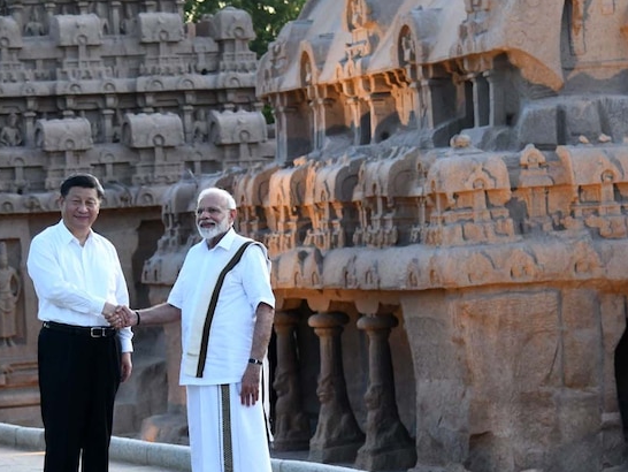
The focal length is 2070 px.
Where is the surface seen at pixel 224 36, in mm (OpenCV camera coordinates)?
(-1370, -3068, 31755)

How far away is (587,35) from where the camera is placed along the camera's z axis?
20.8 m

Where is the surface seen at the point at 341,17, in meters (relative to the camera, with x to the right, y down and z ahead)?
(0.32, -2.58, 24.49)

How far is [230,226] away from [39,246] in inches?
40.9

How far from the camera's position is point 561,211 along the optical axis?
2000cm

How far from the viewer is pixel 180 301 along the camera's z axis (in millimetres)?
11118

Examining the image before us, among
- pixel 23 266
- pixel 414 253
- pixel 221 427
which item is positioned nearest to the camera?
pixel 221 427

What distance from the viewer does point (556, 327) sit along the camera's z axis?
19.9 meters

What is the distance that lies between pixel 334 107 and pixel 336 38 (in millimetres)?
800

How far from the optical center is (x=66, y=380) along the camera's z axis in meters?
10.8

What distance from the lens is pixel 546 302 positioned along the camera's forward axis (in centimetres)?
1980

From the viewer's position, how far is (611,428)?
20.1m

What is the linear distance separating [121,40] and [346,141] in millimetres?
8280

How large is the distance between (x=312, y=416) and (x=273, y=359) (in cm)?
82

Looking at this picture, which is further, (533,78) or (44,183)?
(44,183)

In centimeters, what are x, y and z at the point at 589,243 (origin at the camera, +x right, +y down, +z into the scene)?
(261, 7, 1980)

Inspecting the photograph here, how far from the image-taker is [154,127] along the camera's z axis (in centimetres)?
3019

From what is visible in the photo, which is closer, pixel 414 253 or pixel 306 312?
pixel 414 253

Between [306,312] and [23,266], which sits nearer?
[306,312]

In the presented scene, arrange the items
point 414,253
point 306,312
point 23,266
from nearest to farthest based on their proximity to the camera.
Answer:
point 414,253, point 306,312, point 23,266

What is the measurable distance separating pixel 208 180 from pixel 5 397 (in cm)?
453

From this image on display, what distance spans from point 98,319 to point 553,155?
995 cm

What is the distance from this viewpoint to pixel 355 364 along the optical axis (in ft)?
77.0
